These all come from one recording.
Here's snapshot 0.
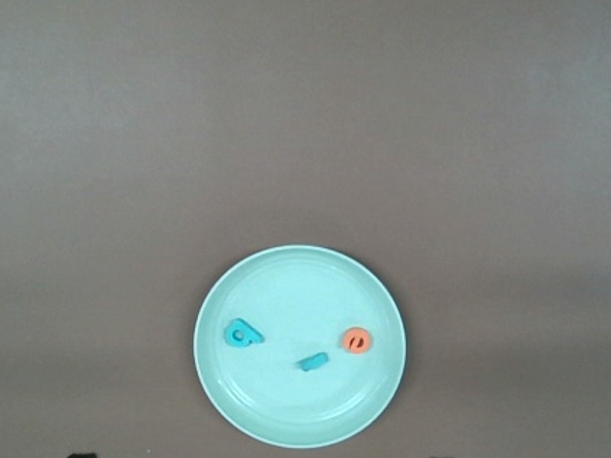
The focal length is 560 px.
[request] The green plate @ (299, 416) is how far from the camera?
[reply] 21.4 inches
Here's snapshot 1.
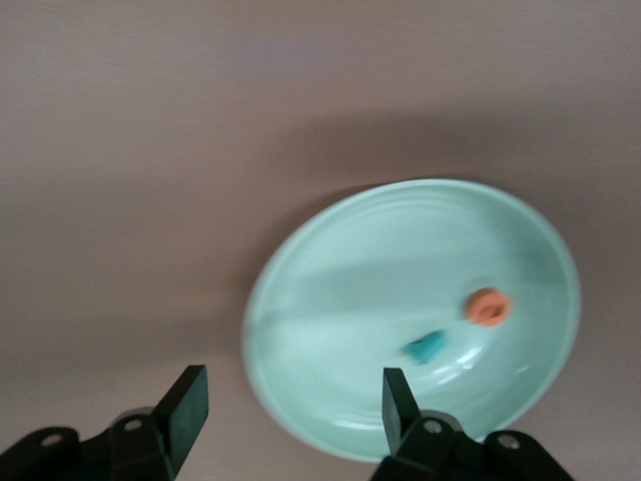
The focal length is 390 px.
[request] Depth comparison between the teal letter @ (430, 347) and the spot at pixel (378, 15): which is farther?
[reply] the teal letter @ (430, 347)
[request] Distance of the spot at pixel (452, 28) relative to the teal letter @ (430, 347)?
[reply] 7.4 inches
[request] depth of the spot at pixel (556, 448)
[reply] 12.1 inches
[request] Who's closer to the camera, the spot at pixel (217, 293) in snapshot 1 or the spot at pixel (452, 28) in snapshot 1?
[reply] the spot at pixel (452, 28) in snapshot 1
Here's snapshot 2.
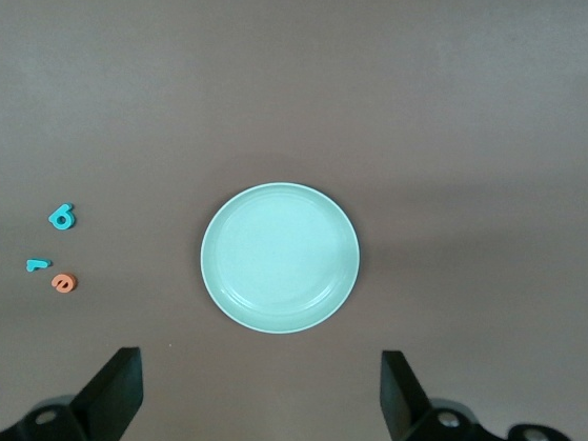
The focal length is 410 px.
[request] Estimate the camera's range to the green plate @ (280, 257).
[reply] 20.9 inches
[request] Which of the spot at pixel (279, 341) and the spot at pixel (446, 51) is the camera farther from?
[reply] the spot at pixel (279, 341)
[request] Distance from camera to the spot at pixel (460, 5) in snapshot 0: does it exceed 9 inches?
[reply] yes
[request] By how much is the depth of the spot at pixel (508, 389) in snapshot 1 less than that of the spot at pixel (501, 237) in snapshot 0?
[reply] 10.3 inches
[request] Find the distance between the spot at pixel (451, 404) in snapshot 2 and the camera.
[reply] 23.6 inches
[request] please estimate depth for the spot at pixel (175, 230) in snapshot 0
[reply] 21.1 inches
